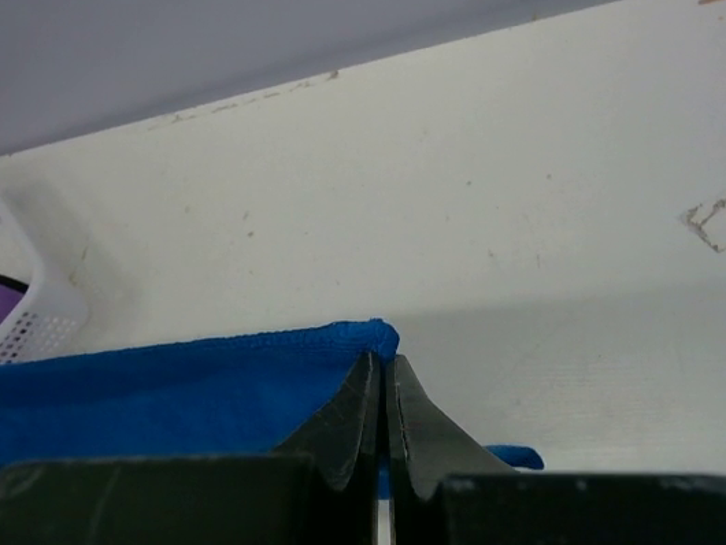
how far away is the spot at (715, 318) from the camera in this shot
0.393 meters
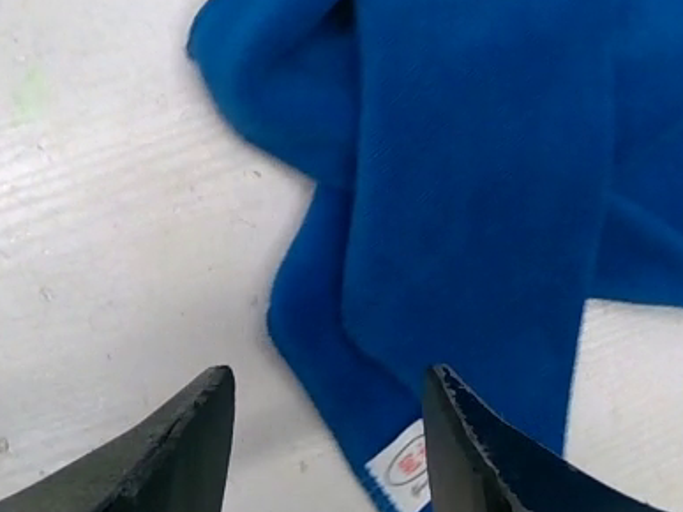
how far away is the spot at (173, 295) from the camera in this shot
0.214 meters
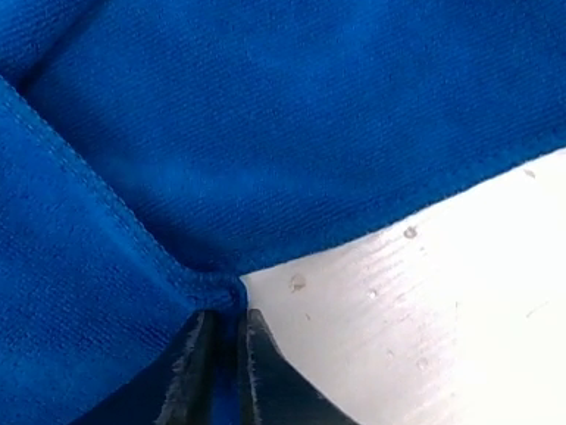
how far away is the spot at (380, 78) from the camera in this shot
0.137 meters
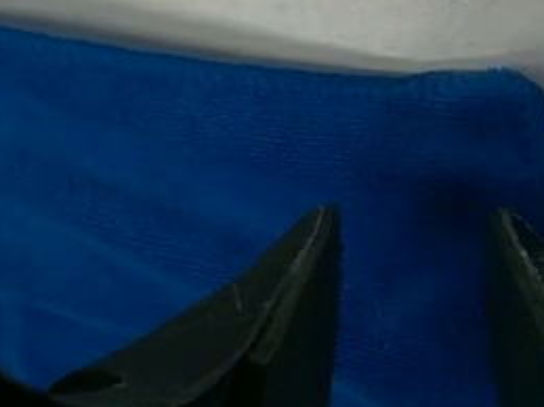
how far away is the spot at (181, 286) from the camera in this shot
0.208 meters
